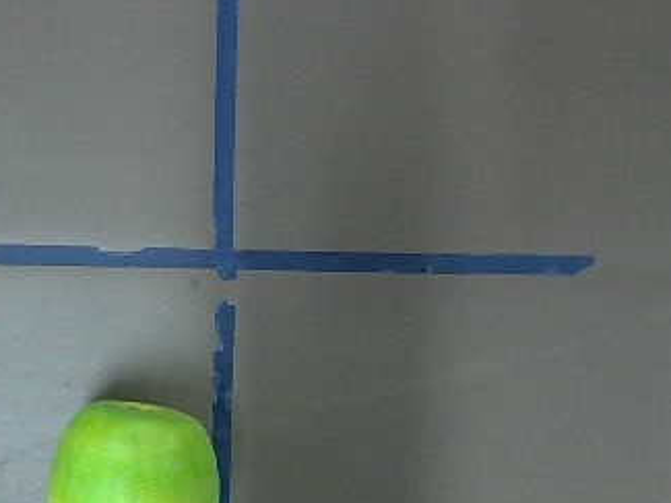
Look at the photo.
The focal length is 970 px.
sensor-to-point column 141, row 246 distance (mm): 470
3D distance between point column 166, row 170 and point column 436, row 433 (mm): 192
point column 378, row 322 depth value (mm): 490
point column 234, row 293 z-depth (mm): 479
